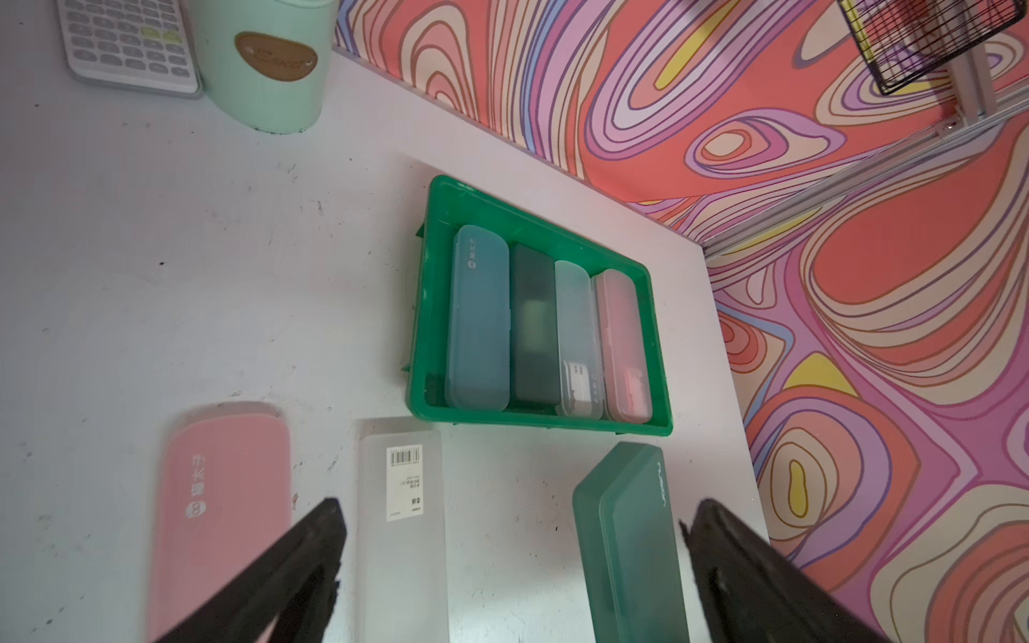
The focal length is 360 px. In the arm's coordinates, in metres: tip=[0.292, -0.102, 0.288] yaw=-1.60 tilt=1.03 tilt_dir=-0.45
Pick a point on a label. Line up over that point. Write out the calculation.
Label: pixel (405, 487)
Going straight down, the gripper lands at: (331, 499)
Offset right in the image ≈ 0.054 m
Offset up in the image ≈ 0.009 m
Image right, in the arm's axes = (cos(yaw), sin(yaw)) = (cos(-1.60), sin(-1.60)) = (-0.029, -1.000)
Image up, in the arm's axes = (-sin(yaw), cos(yaw)) = (1.000, -0.029)
Move = offset right × image right + offset up × image up = 0.054 × (-0.029, -1.000) + 0.009 × (1.000, -0.029) = (0.007, -0.054) m
Goal = tip + move = (0.292, -0.102) + (0.007, -0.054) = (0.299, -0.156) m
Distance to move = √(0.007² + (-0.054)²) = 0.054 m
Lined up before the move (within 0.02 m)? 0.054 ≥ 0.02, so no
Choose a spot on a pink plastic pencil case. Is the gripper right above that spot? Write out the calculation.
Pink plastic pencil case: pixel (223, 501)
Going straight down, the gripper lands at: (331, 499)
Offset right in the image ≈ -0.073 m
Offset up in the image ≈ 0.000 m
Image right, in the arm's axes = (cos(yaw), sin(yaw)) = (cos(-1.60), sin(-1.60)) = (-0.029, -1.000)
Image up, in the arm's axes = (-sin(yaw), cos(yaw)) = (1.000, -0.029)
Move = offset right × image right + offset up × image up = -0.073 × (-0.029, -1.000) + 0.000 × (1.000, -0.029) = (0.002, 0.073) m
Goal = tip + move = (0.292, -0.102) + (0.002, 0.073) = (0.294, -0.029) m
Distance to move = √(0.002² + 0.073²) = 0.073 m
Lined up (within 0.02 m)? 0.073 ≥ 0.02, so no
